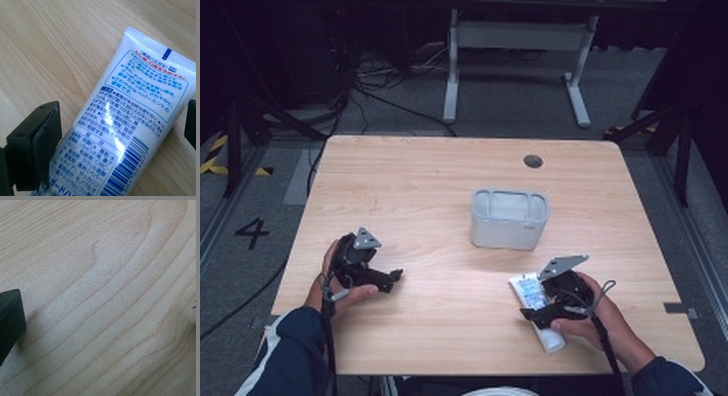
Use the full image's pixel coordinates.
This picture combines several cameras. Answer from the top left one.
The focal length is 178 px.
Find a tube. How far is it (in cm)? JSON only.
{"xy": [140, 98], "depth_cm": 9.5}
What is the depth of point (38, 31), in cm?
13.4
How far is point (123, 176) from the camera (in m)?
0.082
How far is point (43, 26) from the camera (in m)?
0.136
